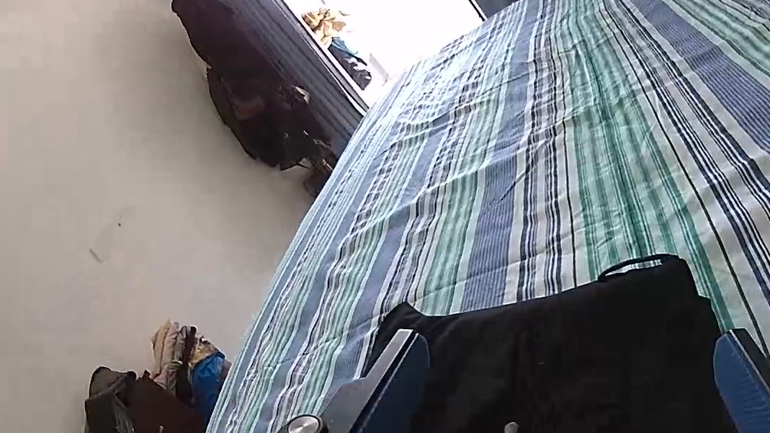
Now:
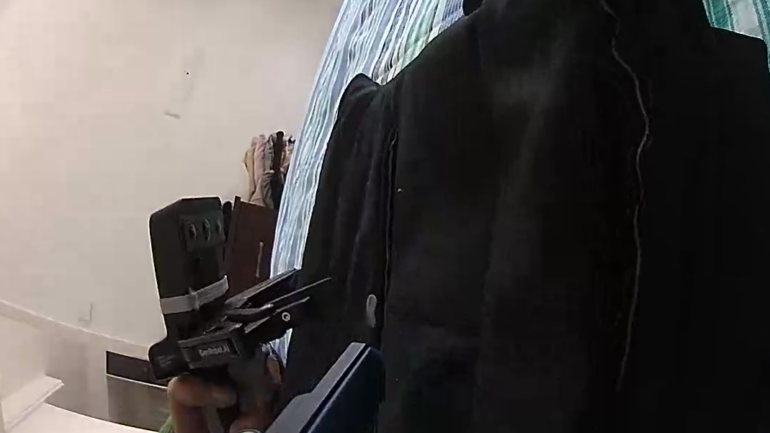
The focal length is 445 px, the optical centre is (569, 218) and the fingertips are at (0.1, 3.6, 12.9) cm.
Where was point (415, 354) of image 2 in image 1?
out of view
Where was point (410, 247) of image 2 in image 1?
[561, 387]
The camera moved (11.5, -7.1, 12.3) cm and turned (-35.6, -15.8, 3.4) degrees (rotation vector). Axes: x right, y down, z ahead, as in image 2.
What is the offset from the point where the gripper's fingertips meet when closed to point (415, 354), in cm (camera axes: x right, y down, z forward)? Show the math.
Same point in image 1: out of view, so can't triangulate
Depth by eye ≈ 11.1 cm
Right of the camera ≈ -4.2 cm
Down from the camera ≈ 3.7 cm
Offset = (right, down, depth) - fingertips = (-4.2, 3.7, 11.1) - (0.1, 3.6, 12.9) = (-4.3, 0.1, -1.8) cm
Between the fingers? maybe
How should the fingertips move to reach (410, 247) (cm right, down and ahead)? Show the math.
Same point in image 1: (561, 387)
Lens distortion: small
With the camera's turn undone = (561, 387) rotated by (35.6, 15.8, -3.4) degrees = (690, 96)
Parallax in x = 690 - 410 = 280 px
Pixels from centre = 690 - 569 = 121 px
Depth = (focal length * move right - pixels from centre * move ahead) / parallax = (445 * 11.5 - 121 * 12.3) / 280 = (5117.5 - 1488.3) / 280 = 3629.2 / 280 = 13.0 cm
Right of the camera ≈ -4.9 cm
Down from the camera ≈ 0.9 cm
Offset = (right, down, depth) - fingertips = (-4.9, 0.9, 13.0) - (0.1, 3.6, 12.9) = (-5.0, -2.7, 0.1) cm
Between the fingers? no
